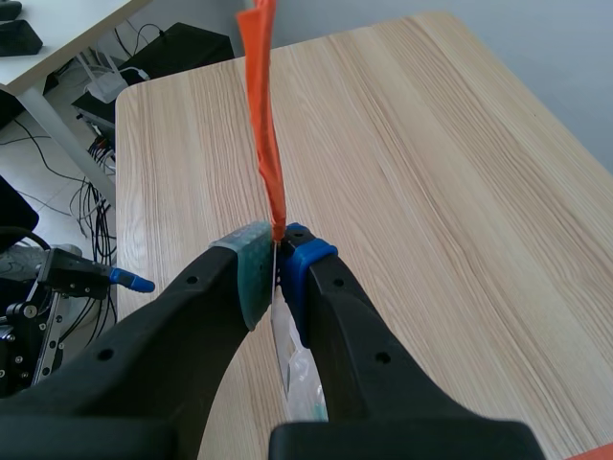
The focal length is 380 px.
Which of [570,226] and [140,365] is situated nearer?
[140,365]

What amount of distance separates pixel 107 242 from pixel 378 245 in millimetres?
1093

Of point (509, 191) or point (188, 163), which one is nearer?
point (509, 191)

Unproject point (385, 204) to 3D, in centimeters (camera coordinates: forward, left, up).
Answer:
(45.8, -8.9, 2.9)

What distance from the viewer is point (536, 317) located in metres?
0.369

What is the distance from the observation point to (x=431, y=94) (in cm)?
55.4

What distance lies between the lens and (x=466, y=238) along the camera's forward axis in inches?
16.69

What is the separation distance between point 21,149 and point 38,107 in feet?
3.914

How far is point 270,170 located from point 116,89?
111.3cm

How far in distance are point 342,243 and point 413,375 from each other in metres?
0.373

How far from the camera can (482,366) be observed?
1.149 ft

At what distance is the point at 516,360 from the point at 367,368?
1.164ft

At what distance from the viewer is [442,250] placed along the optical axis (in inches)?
16.48

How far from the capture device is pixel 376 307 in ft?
1.284

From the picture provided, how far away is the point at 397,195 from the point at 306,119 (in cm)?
18.7

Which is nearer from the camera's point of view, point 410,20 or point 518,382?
point 518,382

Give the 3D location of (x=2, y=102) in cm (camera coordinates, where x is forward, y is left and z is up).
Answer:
(173.1, 145.3, 59.0)

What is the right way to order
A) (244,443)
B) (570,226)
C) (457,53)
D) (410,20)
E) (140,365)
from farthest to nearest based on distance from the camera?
(410,20), (457,53), (570,226), (244,443), (140,365)

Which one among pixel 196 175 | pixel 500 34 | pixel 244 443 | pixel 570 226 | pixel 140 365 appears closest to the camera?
pixel 140 365

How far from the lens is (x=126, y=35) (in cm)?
140.4

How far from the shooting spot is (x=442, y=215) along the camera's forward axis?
443mm

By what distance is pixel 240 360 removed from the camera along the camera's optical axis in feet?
1.227

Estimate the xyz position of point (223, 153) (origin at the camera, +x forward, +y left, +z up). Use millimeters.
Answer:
(528, 125, 105)
